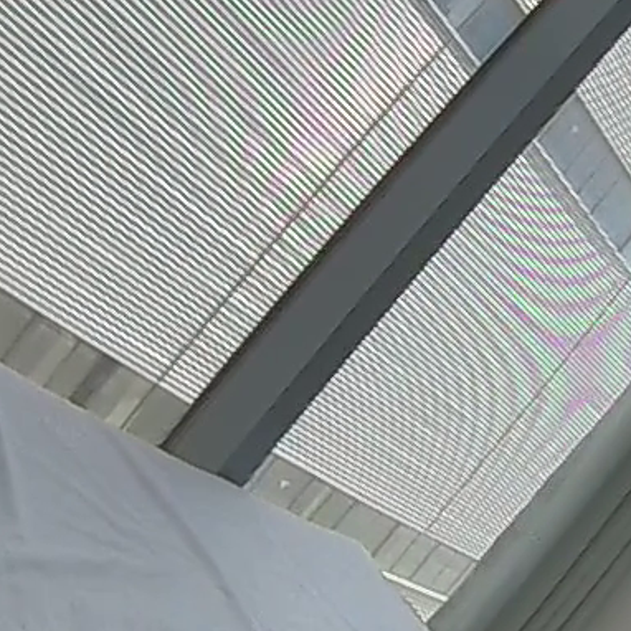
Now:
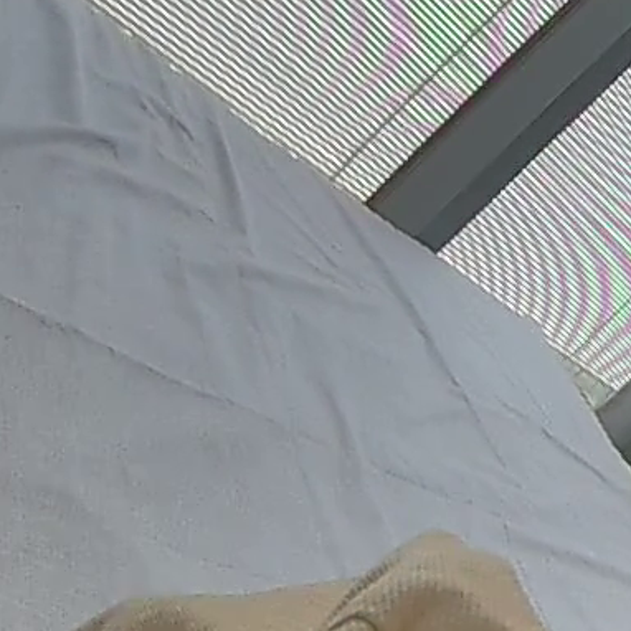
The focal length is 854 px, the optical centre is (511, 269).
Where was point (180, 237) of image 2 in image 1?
out of view
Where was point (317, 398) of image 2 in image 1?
out of view
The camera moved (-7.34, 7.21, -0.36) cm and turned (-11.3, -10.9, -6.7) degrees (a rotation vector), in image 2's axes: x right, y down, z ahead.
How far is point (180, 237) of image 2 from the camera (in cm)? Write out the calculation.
In image 1: out of view, so can't triangulate
Estimated depth ≈ 71.8 cm
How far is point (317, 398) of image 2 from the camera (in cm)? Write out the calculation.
In image 1: out of view, so can't triangulate
Estimated depth ≈ 70.1 cm
